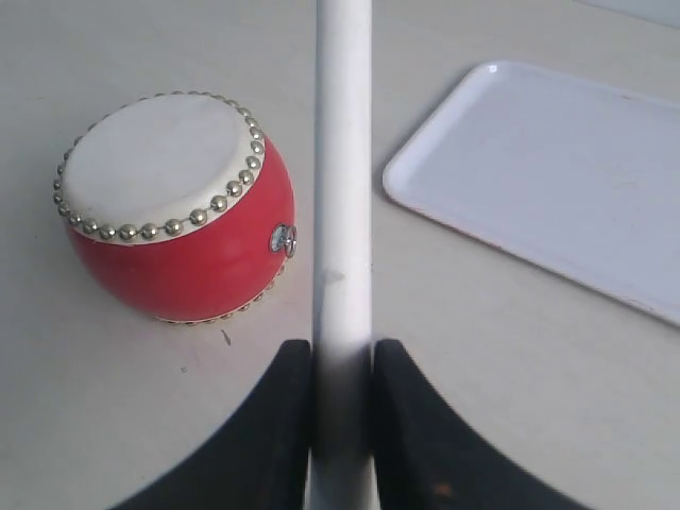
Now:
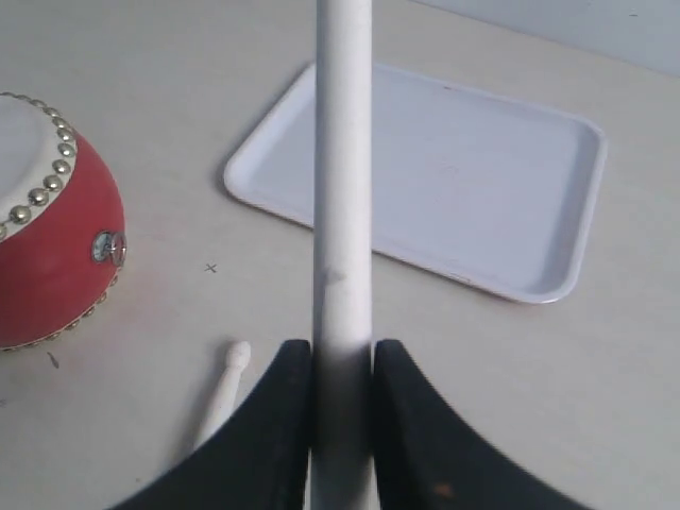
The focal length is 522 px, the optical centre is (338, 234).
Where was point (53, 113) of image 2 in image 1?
[245, 112]
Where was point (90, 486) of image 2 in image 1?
hidden
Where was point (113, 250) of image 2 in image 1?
[287, 242]
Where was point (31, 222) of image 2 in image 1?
[227, 211]
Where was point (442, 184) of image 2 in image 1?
[621, 199]
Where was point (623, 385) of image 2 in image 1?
out of view
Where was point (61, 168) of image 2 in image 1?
[252, 163]
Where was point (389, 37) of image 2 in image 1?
[562, 40]
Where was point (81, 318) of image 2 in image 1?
[252, 302]
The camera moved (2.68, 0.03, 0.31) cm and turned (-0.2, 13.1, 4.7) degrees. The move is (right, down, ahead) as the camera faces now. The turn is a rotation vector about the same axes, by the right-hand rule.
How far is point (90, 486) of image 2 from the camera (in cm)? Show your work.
Match in image 1: hidden, so can't triangulate
Depth ≈ 28.0 cm
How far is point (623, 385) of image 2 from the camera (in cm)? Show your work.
Match in image 1: out of view, so can't triangulate
Depth ≈ 31.0 cm
